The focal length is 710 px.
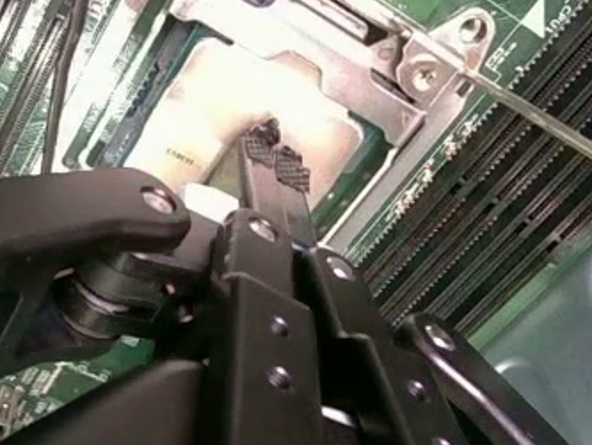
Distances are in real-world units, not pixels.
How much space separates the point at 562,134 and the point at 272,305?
0.059 metres

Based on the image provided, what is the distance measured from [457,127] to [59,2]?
0.299 ft

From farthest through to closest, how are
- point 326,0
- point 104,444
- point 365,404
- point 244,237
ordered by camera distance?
point 326,0 → point 244,237 → point 365,404 → point 104,444

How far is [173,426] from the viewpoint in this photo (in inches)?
3.05

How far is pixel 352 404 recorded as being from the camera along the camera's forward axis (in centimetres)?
9.9

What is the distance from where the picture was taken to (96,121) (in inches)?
6.03

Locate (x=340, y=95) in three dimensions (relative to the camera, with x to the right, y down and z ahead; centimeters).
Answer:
(0.9, -2.7, 15.0)

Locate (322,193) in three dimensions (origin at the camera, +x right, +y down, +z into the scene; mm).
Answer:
(6, -7, 162)

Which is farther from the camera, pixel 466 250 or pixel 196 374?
pixel 466 250

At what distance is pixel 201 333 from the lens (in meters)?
0.101

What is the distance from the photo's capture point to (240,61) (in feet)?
0.473

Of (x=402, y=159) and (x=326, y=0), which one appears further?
(x=402, y=159)

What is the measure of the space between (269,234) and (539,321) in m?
0.096

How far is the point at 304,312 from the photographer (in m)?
0.102

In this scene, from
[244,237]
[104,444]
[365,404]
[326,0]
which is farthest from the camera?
[326,0]

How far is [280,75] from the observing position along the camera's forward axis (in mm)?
146

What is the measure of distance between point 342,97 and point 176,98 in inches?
1.37

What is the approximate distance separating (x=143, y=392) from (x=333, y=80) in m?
0.088

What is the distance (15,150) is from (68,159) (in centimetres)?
1.2

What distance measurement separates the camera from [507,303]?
19.1cm

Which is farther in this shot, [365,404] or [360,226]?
[360,226]

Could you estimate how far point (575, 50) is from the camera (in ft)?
0.506

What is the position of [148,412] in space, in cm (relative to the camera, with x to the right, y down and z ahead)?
(-1.6, 2.1, 7.7)
